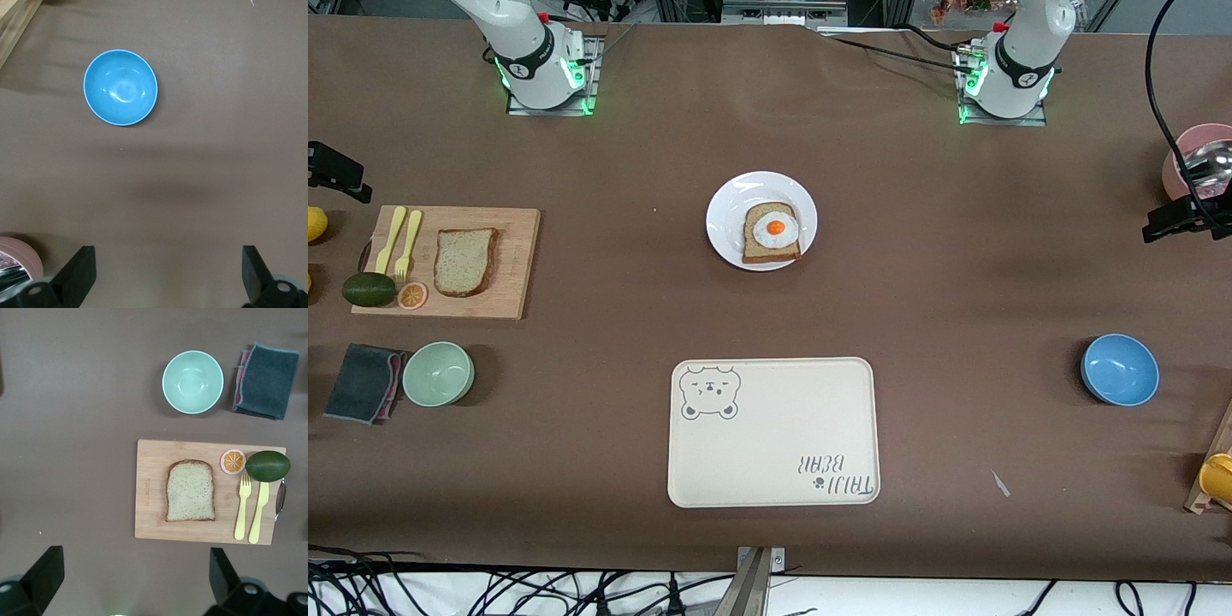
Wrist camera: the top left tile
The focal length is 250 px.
(1) How far are the gripper fingertips from the blue bowl near x=120, y=87? Tell me briefly.
Solution: 15.9 in in a straight line.
